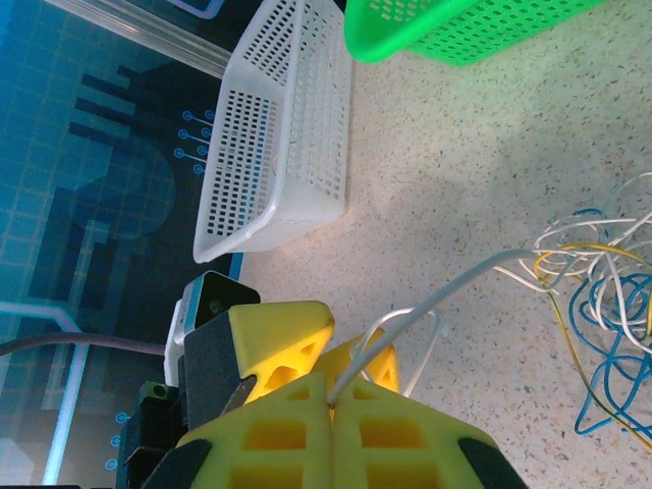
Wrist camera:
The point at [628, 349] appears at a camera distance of 8.0 inches.
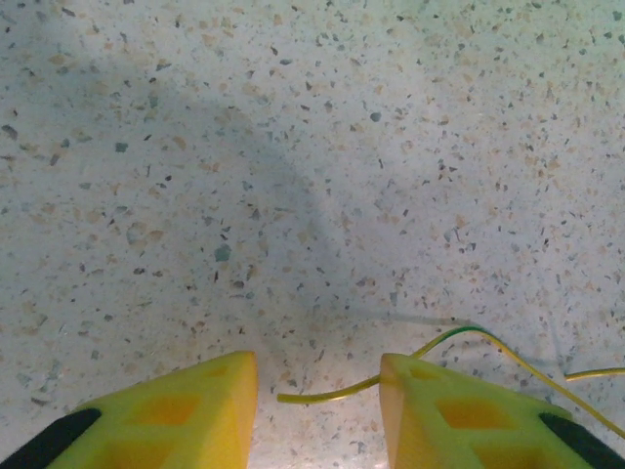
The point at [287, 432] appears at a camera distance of 4.4 inches.
